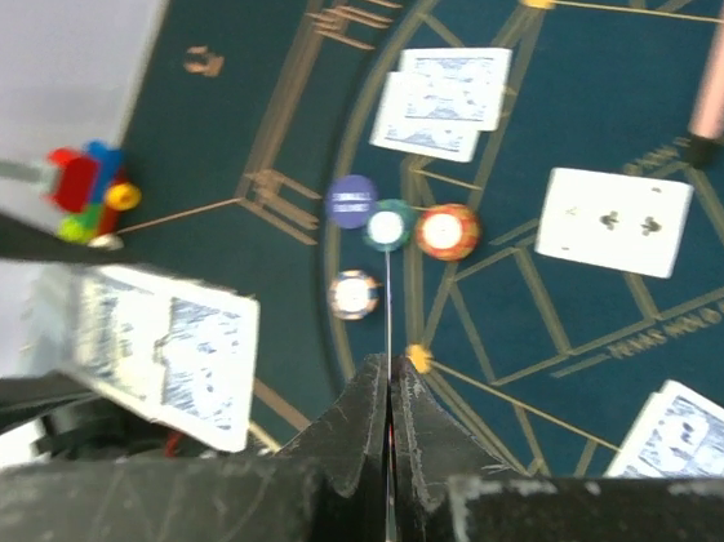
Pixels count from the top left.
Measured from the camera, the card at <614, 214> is 390 mm away.
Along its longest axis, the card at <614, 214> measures 93 mm.
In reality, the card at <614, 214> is 63 mm wide.
